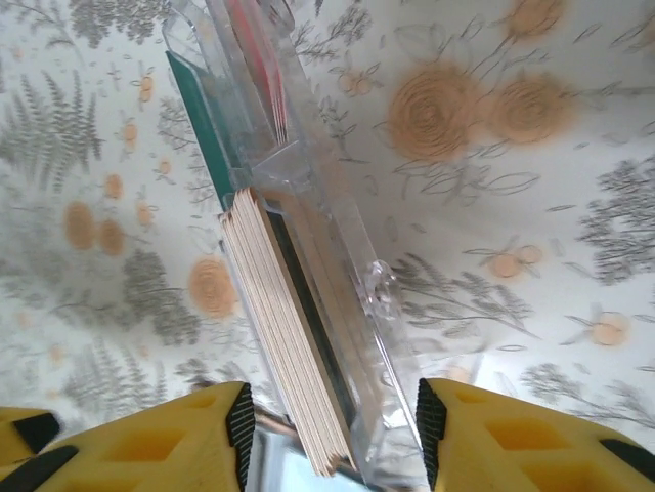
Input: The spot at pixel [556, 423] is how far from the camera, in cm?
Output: 6.7
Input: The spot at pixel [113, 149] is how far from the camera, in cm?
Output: 29.5
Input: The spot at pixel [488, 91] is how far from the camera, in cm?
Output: 17.6
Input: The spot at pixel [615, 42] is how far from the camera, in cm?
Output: 15.4
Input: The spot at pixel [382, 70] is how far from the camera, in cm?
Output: 19.6
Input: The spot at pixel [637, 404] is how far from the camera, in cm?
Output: 16.4
